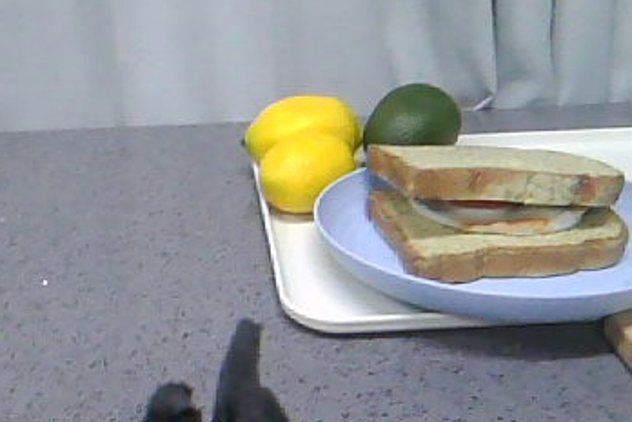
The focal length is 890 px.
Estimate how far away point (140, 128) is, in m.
0.810
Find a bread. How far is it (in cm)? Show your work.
Pixel: (436, 251)
Edges: (380, 232), (623, 252)
Apparent size = √((623 - 380)² + (252 - 232)²) = 244 px
Actual size ≈ 14.1 cm
Depth = focal length · actual size / apparent size = 890 · 14.1 / 244 = 51.4 cm
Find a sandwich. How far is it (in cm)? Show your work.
Pixel: (465, 213)
Edges: (369, 213), (616, 213)
Apparent size = 616 - 369 = 247 px
Actual size ≈ 15.3 cm
Depth = focal length · actual size / apparent size = 890 · 15.3 / 247 = 55.1 cm
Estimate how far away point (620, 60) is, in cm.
81.8
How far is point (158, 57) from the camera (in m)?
0.785
